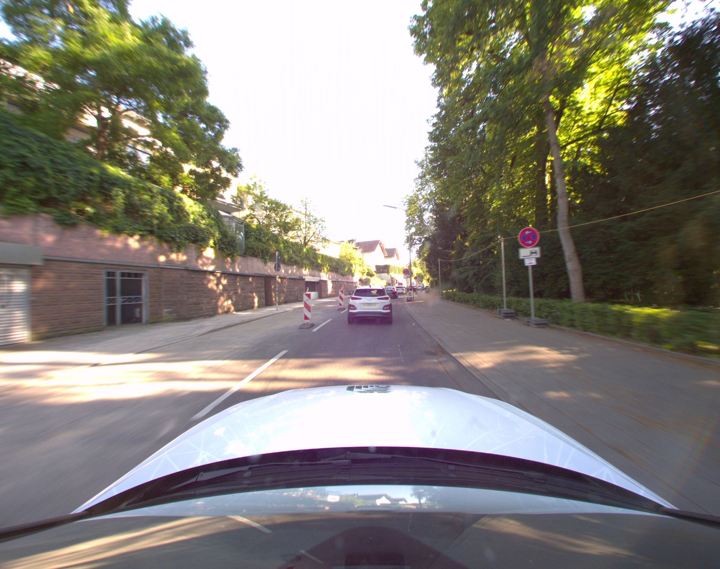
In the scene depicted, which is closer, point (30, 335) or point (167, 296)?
point (30, 335)

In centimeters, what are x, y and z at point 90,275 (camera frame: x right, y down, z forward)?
(-907, -26, 892)

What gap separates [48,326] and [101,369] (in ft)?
14.8

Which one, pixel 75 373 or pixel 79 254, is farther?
pixel 79 254

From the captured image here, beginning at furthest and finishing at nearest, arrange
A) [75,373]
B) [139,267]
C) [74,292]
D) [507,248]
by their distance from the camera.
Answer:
[507,248]
[139,267]
[74,292]
[75,373]

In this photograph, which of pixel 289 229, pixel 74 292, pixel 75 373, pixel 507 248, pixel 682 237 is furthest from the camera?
pixel 289 229

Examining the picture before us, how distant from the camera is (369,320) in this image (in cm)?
1101

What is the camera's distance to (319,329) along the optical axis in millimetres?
9948

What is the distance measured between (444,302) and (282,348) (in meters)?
15.7

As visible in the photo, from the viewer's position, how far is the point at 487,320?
9898 mm

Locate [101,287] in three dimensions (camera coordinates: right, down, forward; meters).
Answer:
(-8.97, 0.16, 9.17)

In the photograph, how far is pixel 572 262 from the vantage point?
8605 mm

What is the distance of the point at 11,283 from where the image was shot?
23.5ft

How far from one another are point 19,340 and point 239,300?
30.1 feet

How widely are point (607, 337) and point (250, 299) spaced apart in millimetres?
17348

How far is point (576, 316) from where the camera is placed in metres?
7.09

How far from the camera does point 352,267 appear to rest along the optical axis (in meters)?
51.7

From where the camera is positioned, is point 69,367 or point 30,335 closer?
point 69,367

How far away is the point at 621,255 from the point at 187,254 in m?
18.7

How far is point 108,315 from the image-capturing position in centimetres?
948

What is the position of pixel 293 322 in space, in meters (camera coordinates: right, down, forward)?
(-3.14, 1.73, 11.80)

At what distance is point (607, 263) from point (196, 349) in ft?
47.1

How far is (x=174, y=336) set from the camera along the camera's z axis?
8.93 metres
